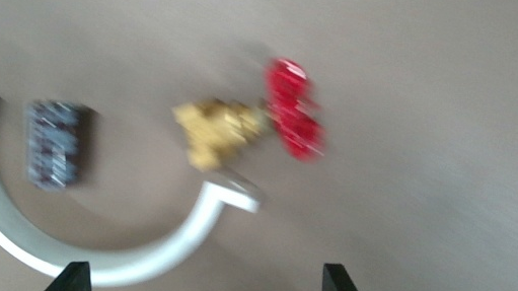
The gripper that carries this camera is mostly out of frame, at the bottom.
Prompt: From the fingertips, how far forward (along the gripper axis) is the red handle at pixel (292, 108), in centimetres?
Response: About 3.1 cm along the axis.

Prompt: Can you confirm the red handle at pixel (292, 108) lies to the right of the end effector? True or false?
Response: true

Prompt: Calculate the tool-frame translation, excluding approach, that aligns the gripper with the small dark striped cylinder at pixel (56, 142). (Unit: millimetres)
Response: You'd move 88 mm to the left and 54 mm up.

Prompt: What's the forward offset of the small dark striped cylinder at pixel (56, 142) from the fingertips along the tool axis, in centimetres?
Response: 5.9 cm more.

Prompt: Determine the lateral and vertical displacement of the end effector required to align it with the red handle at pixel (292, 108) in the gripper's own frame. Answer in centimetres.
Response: The alignment correction needed for the red handle at pixel (292, 108) in the gripper's frame is 3.9 cm to the right and 7.3 cm up.

